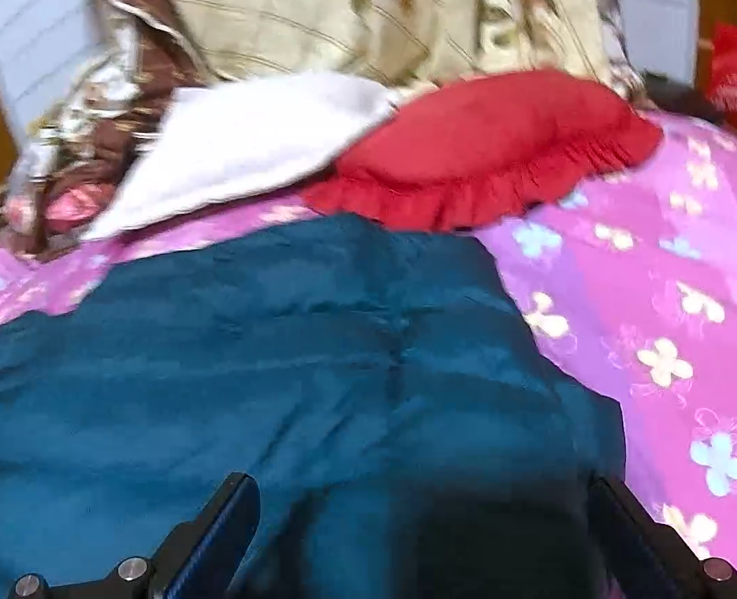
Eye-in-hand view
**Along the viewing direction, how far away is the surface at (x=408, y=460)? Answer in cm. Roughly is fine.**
approximately 13 cm

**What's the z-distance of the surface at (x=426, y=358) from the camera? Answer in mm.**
approximately 166 mm

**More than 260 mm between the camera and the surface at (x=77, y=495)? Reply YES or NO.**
NO

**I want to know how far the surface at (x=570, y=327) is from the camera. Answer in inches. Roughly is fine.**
approximately 10 in

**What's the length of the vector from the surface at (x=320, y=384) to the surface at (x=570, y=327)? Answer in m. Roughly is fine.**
approximately 0.18 m

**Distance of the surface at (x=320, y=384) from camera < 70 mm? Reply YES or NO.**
NO

